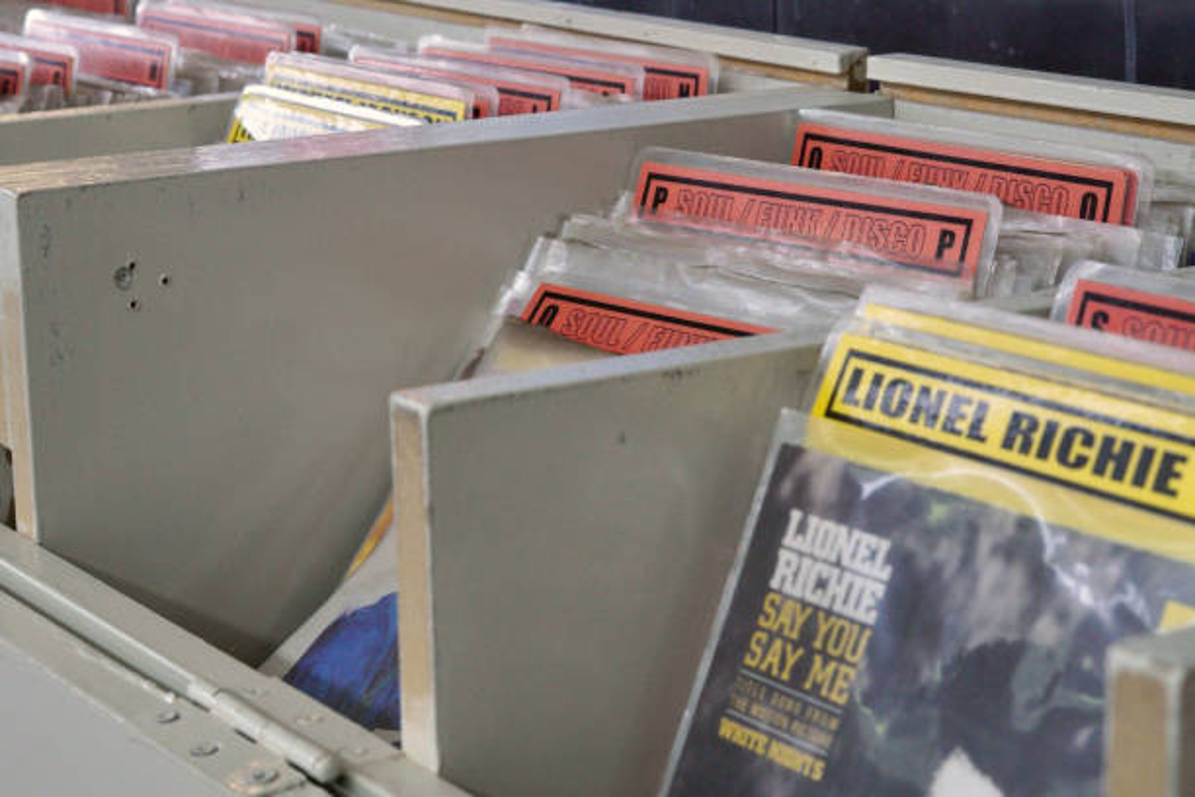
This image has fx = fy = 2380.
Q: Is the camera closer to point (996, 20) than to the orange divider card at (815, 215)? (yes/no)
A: no
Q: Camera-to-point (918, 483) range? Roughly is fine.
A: Maybe 89 cm.
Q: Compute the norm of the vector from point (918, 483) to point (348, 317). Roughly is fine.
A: Estimated: 32 cm.
